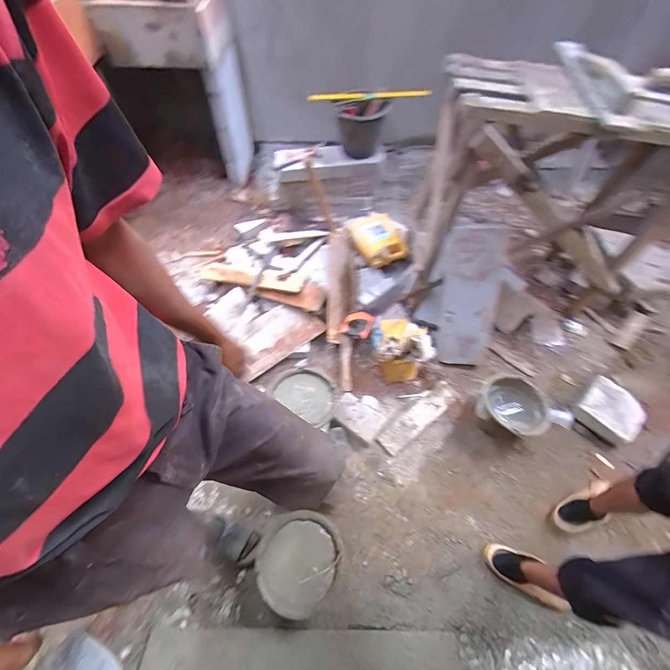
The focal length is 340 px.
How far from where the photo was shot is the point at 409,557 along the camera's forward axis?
1191mm

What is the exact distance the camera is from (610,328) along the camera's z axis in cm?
184.3

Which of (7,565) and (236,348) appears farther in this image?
(236,348)

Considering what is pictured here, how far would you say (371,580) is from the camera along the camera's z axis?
3.758 feet

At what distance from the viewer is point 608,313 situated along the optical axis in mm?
1876

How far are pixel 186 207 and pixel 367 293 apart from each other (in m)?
1.359

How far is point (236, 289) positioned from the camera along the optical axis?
1.727m

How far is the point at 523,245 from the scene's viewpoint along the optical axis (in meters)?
1.994

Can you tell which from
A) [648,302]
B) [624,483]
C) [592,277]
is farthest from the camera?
[648,302]

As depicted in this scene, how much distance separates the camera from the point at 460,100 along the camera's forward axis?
105.7 cm

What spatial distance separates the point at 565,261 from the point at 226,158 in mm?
2201

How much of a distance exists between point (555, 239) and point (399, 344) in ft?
2.616

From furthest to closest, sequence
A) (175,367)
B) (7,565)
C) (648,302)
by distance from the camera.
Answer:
(648,302)
(175,367)
(7,565)

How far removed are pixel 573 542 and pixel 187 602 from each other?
4.488 feet

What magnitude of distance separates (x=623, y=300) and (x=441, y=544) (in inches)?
64.41

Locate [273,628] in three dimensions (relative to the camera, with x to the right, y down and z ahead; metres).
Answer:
(-0.191, 0.914, 1.050)

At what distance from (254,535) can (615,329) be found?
2.050 meters

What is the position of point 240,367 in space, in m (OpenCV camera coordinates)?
(-0.197, 0.068, 0.701)

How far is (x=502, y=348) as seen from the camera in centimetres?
169.8

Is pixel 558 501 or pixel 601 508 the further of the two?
pixel 558 501

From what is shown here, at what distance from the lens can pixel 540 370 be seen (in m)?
1.638

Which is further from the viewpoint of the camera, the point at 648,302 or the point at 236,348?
the point at 648,302

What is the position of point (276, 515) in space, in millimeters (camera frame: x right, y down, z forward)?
(-212, 658, 1232)
